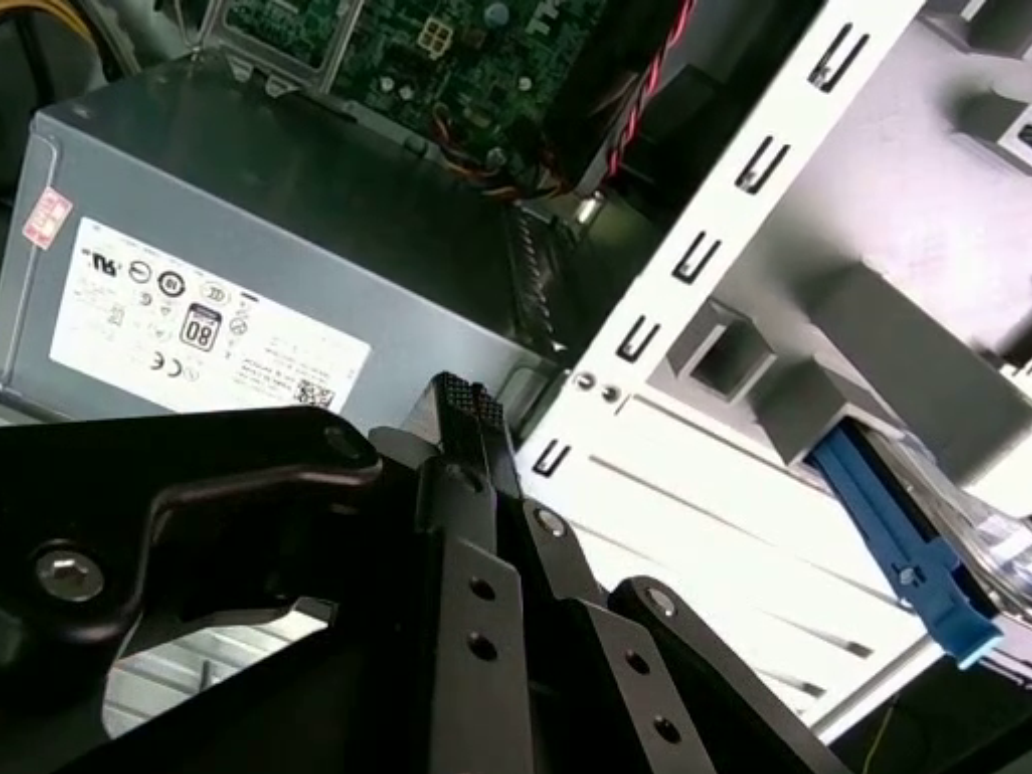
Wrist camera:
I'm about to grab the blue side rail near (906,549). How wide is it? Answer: A gripper closing on the blue side rail near (906,549) needs an opening of about 2.0 cm.
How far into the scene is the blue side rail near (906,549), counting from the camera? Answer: From the viewpoint of this photo, the blue side rail near (906,549) is 28.3 cm away.
